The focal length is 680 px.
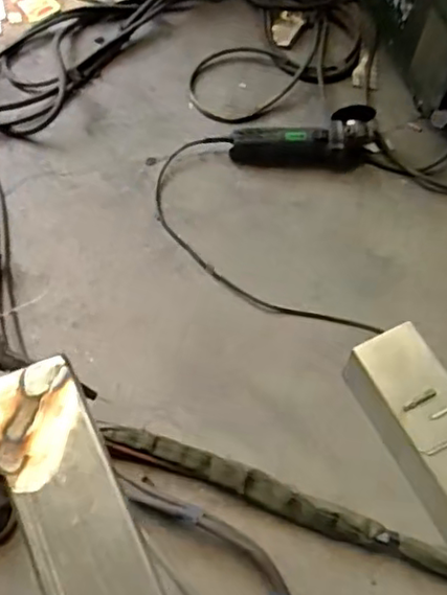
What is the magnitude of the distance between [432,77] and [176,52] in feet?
1.824

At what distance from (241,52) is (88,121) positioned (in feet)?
1.221

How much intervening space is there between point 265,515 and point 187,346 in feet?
0.986

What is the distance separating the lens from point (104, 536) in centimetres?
32.3

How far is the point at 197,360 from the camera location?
1155 millimetres

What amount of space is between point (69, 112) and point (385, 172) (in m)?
0.654

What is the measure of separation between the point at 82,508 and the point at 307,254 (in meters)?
0.980

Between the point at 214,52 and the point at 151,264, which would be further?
the point at 214,52

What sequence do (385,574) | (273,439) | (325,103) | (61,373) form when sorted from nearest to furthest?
(61,373) → (385,574) → (273,439) → (325,103)

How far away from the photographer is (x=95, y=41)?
1483 mm

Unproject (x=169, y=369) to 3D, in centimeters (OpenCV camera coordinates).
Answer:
(-9.2, 12.2, 115.4)

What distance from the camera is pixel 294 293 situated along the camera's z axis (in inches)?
48.52

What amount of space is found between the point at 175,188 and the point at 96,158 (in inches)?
6.84

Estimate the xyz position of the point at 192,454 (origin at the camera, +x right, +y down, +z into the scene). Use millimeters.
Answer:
(-47, 235, 1026)

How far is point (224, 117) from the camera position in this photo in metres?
1.373

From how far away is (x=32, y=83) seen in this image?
140.4 cm

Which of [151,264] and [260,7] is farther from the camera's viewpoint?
[260,7]

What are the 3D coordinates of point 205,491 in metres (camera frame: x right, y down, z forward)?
(-0.027, 0.294, 1.039)

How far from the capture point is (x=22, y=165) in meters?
1.333

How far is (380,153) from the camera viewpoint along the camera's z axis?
1.364 m

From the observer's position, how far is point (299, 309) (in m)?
1.223

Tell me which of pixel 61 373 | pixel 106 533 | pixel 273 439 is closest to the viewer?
pixel 106 533

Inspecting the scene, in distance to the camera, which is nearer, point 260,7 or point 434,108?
point 434,108
